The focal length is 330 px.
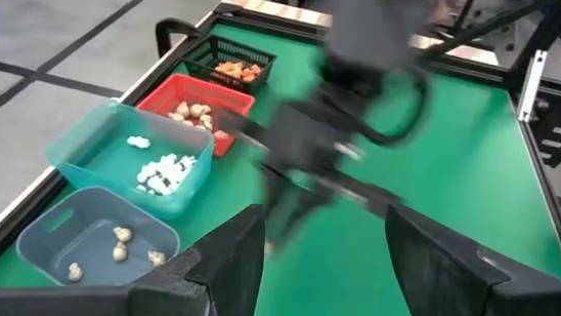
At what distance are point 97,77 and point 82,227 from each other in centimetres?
178.3

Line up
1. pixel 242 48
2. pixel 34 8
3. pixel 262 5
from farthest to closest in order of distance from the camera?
pixel 34 8
pixel 262 5
pixel 242 48

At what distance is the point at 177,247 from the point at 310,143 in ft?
0.729

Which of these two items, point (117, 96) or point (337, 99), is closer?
point (337, 99)

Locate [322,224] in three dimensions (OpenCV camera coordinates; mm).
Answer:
(61, 94, 468)

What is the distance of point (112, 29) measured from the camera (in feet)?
7.498

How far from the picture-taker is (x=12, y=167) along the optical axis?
4.705 feet

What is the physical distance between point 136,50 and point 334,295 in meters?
2.172

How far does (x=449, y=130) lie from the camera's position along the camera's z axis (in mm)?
642

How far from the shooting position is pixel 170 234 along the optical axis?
382 mm

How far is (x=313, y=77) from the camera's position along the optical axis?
71.8cm

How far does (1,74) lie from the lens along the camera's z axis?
1845mm

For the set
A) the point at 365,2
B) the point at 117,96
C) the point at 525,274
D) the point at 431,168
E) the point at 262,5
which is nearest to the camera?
the point at 525,274

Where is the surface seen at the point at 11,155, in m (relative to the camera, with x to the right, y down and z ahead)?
(-1.164, -0.011, 1.477)

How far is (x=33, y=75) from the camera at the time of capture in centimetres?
186.8

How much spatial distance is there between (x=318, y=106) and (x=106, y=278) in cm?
31.9

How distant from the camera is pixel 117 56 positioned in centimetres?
207.7

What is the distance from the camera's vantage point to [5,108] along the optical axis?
1671 millimetres

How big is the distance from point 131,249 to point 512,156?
66.8cm

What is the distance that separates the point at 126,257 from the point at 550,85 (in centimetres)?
94.9

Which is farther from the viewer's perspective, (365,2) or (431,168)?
(431,168)

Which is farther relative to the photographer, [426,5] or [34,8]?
[34,8]

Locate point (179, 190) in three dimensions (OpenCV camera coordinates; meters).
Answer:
(-0.127, 0.041, 0.426)
